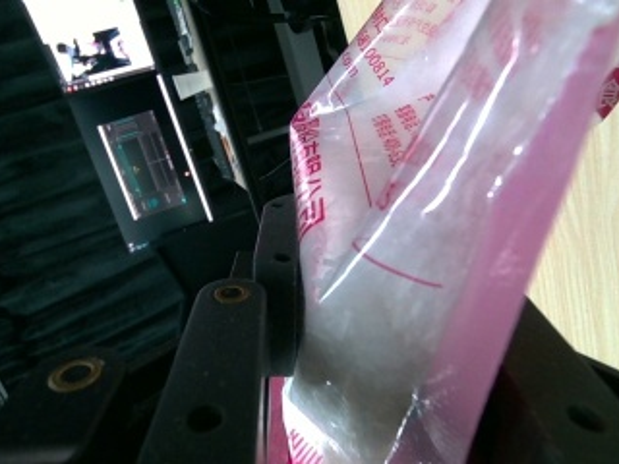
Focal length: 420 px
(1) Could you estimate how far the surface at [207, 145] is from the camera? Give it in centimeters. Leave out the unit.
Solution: 164.1
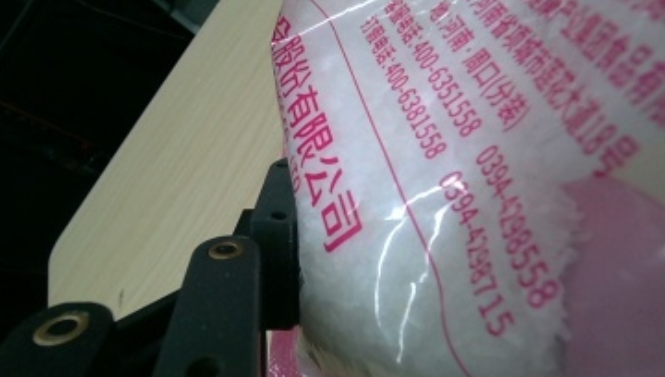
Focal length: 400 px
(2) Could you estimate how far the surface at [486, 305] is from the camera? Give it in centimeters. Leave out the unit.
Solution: 6.1
